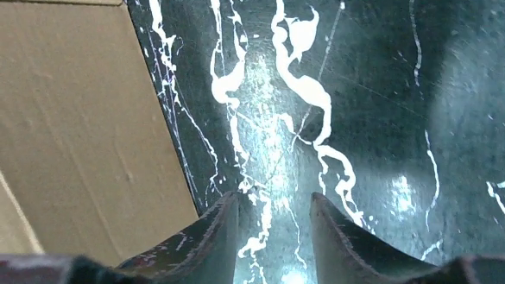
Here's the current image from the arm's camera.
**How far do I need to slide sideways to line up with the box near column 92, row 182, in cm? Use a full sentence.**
Laterally, the box lies away from the gripper tips by 8.3 centimeters to the left.

